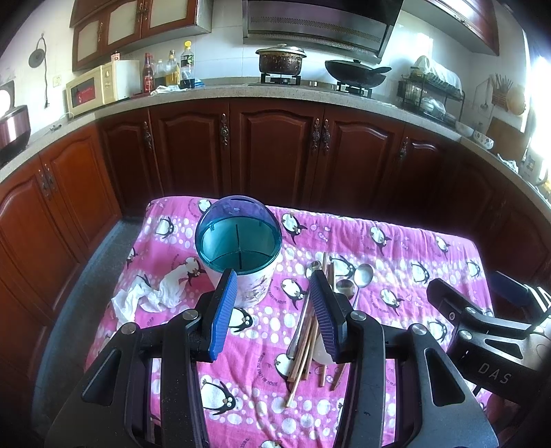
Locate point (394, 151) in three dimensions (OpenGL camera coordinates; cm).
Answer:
(59.2, 35.7, -86.0)

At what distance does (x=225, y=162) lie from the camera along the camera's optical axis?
95.6cm

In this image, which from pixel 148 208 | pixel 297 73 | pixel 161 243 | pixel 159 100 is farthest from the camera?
pixel 297 73

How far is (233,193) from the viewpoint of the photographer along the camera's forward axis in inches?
42.01

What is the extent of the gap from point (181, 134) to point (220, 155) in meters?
0.216

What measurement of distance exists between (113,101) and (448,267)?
1711 millimetres

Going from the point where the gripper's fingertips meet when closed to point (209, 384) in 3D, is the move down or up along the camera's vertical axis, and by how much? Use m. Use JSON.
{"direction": "down", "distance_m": 0.184}

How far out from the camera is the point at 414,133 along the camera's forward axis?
0.783 m

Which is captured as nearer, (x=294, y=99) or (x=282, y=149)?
(x=294, y=99)

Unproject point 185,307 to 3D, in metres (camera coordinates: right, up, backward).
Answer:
(-0.146, -0.137, -0.318)

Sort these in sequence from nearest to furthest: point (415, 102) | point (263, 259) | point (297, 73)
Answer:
point (263, 259) < point (297, 73) < point (415, 102)

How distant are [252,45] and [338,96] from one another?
2.559 ft

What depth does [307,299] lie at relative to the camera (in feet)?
1.135

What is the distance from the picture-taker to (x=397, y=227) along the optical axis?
427 mm

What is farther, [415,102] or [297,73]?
[415,102]

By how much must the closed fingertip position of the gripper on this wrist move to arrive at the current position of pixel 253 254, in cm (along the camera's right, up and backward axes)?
(-2.6, -0.6, -16.6)

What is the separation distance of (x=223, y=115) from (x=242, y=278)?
0.789m

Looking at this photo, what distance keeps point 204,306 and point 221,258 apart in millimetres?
210

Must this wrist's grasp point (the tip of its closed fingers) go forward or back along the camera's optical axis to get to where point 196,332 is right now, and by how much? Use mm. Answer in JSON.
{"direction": "back", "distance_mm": 58}

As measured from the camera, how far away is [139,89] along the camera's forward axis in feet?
3.374

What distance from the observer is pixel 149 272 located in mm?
353

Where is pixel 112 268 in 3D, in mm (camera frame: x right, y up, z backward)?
(-910, -245, -935)

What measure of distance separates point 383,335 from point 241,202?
288 millimetres

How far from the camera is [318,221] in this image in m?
0.437

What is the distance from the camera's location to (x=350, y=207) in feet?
3.550

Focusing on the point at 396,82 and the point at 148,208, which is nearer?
the point at 148,208

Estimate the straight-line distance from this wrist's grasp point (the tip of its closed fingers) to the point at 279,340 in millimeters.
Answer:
212
